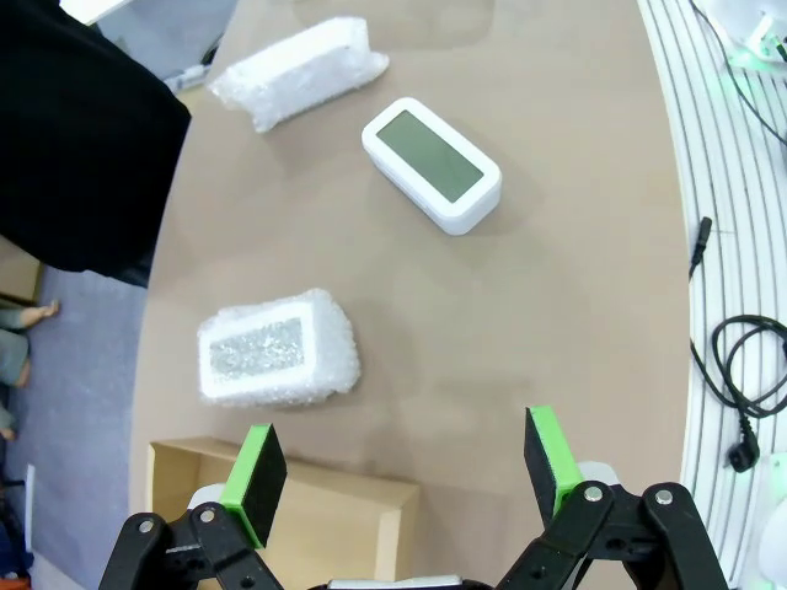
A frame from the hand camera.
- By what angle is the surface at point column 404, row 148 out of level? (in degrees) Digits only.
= 1
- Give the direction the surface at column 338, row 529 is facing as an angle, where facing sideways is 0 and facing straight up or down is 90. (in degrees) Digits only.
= 89
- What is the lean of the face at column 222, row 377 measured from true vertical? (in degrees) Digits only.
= 82
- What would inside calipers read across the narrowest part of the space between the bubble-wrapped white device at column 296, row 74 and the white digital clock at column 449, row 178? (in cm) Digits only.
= 6.9
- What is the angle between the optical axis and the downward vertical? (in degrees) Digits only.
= 19
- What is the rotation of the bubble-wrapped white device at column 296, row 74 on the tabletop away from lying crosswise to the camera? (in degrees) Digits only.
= 19
